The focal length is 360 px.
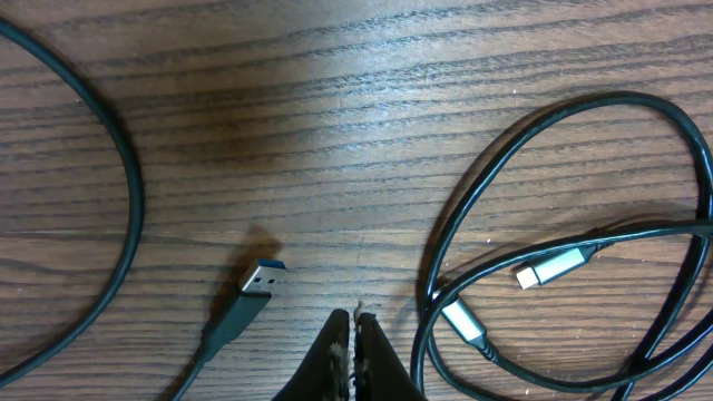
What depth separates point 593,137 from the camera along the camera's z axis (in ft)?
0.469

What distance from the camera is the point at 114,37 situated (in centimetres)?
10.9

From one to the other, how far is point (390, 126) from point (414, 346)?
0.091m

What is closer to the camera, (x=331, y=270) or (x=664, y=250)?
(x=331, y=270)

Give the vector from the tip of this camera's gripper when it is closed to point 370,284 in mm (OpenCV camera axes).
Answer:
(6, 0, 51)

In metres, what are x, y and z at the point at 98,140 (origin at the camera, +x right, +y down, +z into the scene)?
(-0.084, -0.020, 0.117)

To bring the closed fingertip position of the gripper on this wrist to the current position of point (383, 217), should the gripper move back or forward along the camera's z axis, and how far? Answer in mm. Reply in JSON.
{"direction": "forward", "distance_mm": 44}

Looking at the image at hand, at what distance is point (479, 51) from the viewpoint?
0.127 m

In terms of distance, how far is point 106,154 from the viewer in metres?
0.118

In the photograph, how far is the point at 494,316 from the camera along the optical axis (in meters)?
0.160

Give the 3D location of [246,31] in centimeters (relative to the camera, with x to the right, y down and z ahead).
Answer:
(-3.5, -5.4, 11.4)

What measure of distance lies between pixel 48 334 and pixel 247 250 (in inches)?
3.14

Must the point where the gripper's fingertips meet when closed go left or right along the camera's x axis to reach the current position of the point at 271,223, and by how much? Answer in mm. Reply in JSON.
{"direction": "left", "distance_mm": 31}

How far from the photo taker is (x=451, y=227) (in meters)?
0.139

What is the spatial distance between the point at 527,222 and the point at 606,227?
38 mm

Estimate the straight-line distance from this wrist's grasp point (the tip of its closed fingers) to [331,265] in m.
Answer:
0.048

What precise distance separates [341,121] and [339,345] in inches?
3.10

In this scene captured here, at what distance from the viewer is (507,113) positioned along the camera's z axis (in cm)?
13.5

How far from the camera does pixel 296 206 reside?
0.133 metres

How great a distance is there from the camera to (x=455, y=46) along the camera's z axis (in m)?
0.125

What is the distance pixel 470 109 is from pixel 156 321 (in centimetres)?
14.2

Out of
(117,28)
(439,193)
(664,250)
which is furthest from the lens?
(664,250)

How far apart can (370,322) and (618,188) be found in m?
0.131

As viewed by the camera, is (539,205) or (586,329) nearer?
(539,205)

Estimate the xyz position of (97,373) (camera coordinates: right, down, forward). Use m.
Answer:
(-0.101, 0.067, 0.140)

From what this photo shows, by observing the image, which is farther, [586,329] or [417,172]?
[586,329]

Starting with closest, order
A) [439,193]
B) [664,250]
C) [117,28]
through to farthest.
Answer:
1. [117,28]
2. [439,193]
3. [664,250]
